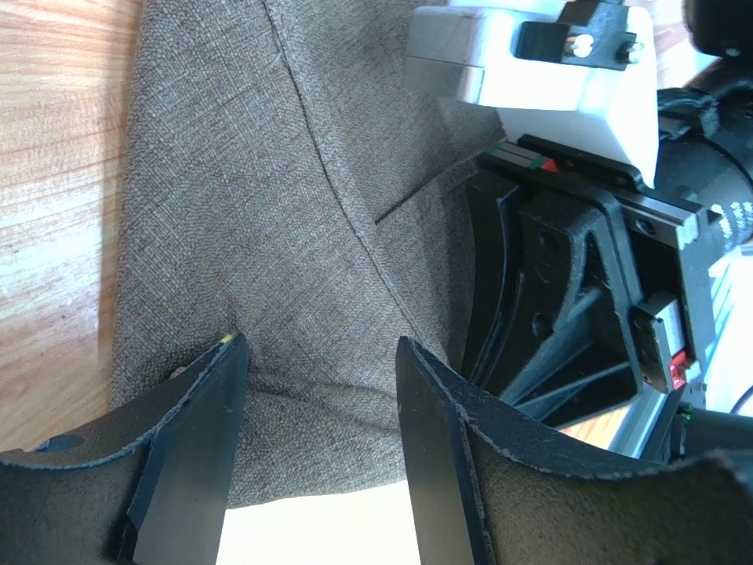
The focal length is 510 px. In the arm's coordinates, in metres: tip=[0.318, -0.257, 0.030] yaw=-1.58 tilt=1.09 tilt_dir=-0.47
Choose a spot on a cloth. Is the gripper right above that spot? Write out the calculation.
Cloth: pixel (295, 224)
Where the gripper would land: (270, 346)
Error right in the picture ≈ 0.008 m
Error up in the picture ≈ 0.041 m
Picture right, in the arm's axes = (cos(yaw), sin(yaw)) = (cos(-1.58), sin(-1.58)) = (-0.009, -1.000)
Picture up, in the arm's axes = (-sin(yaw), cos(yaw)) = (1.000, -0.009)
Move = error right × picture right + error up × picture up = 0.008 × (-0.009, -1.000) + 0.041 × (1.000, -0.009) = (0.041, -0.008) m
Target = tip + move = (0.318, -0.257) + (0.041, -0.008) = (0.359, -0.265) m
Length of the move = √(0.041² + (-0.008)²) = 0.042 m
Lined up (within 0.02 m)? 0.042 ≥ 0.02, so no
